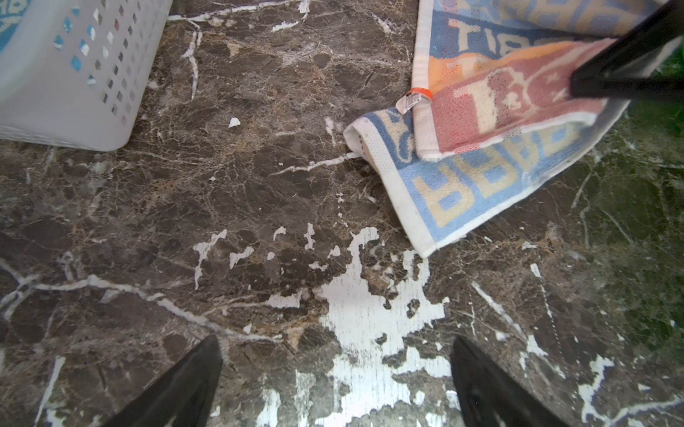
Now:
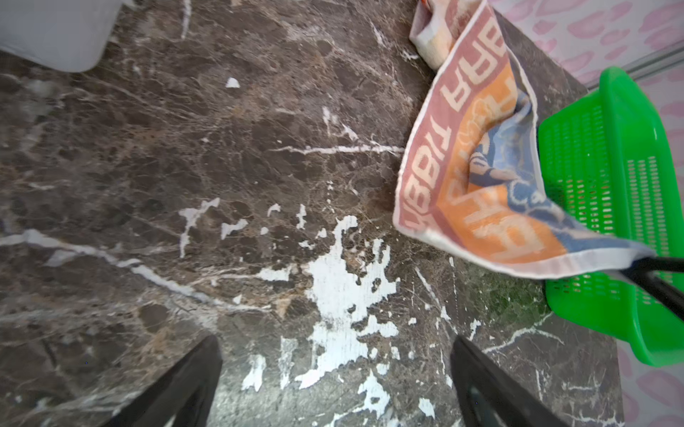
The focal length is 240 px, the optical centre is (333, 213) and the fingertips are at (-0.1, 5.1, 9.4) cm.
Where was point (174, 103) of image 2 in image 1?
[187, 153]
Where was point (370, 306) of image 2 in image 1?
[408, 335]
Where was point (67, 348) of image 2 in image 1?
[113, 373]
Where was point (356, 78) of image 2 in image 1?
[362, 77]
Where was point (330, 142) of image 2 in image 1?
[336, 152]
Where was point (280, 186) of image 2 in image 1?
[284, 208]
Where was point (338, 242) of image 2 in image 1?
[356, 259]
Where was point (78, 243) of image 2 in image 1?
[120, 283]
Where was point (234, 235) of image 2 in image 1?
[242, 263]
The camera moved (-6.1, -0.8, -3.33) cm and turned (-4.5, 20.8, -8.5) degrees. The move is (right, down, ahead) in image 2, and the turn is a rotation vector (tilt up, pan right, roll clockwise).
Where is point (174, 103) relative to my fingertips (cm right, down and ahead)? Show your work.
In image 1: (187, 153)
Lens distortion: small
Without the rotation = (187, 153) rotated by (4.5, -20.8, 8.5) degrees = (35, 66)
Disparity in x = 35 - 174 = -139 px
Pixels from centre = 35 - 333 = -298 px
Depth = (focal length × move right - pixels from centre × move ahead) / disparity = (240 × (-6.1) - (-298) × (-3.33)) / (-139) = (-1464 - 992.34) / (-139) = -2456.34 / (-139) = 17.7 cm
Right of the camera ≈ -11.7 cm
Down from the camera ≈ -7.6 cm
Offset = (right, down, depth) - fingertips = (-11.7, -7.6, 17.7) - (-0.1, 5.1, 9.4) = (-11.6, -12.7, 8.3) cm
Would closing now pinch that exact spot? no
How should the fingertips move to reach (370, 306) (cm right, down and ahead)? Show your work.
In image 1: (408, 335)
Lens distortion: small
Without the rotation = (408, 335) rotated by (4.5, -20.8, 8.5) degrees = (302, 312)
Disparity in x = 302 - 370 = -68 px
Pixels from centre = 302 - 333 = -31 px
Depth = (focal length × move right - pixels from centre × move ahead) / disparity = (240 × (-6.1) - (-31) × (-3.33)) / (-68) = (-1464 - 103.23) / (-68) = -1567.23 / (-68) = 23.0 cm
Right of the camera ≈ 3.6 cm
Down from the camera ≈ 8.3 cm
Offset = (right, down, depth) - fingertips = (3.6, 8.3, 23.0) - (-0.1, 5.1, 9.4) = (3.7, 3.2, 13.6) cm
Would closing now pinch that exact spot? no
